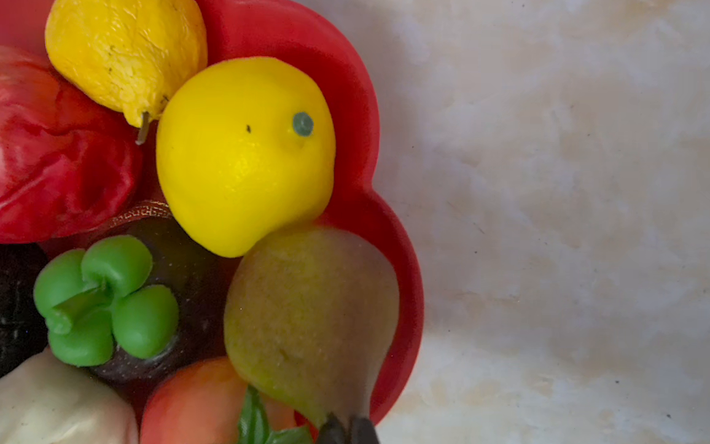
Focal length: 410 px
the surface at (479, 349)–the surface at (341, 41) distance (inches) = 5
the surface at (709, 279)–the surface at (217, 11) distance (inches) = 10
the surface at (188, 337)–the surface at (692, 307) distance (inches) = 9
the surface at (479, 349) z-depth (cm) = 19
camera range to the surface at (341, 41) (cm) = 15
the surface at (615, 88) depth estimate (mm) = 202
